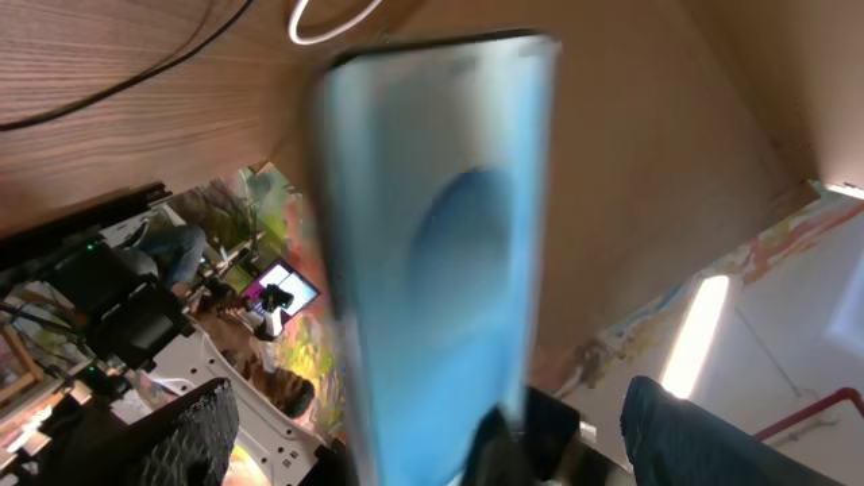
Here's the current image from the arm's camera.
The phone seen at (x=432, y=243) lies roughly 1.4 in from the fingertips.
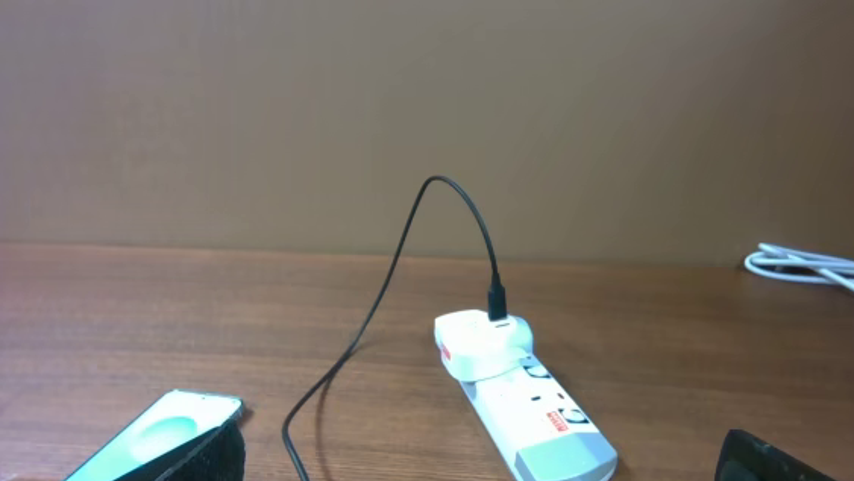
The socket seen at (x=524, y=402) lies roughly 10.6 in from the fingertips.
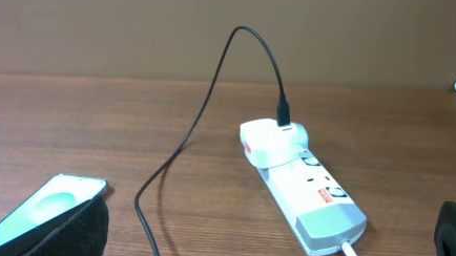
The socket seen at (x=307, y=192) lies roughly 10.2 in from the fingertips.
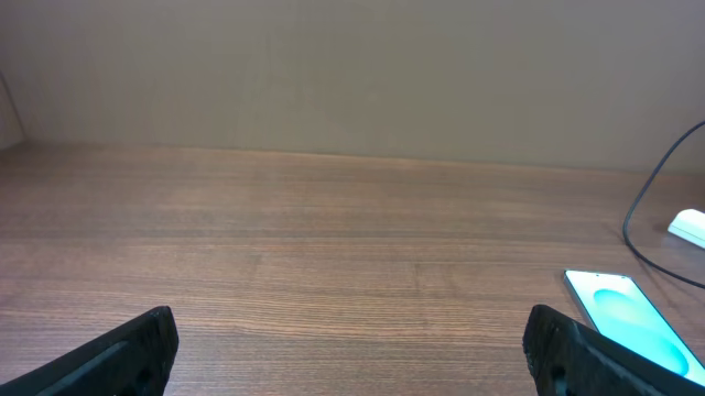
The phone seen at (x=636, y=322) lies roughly 14.0 in from the fingertips.
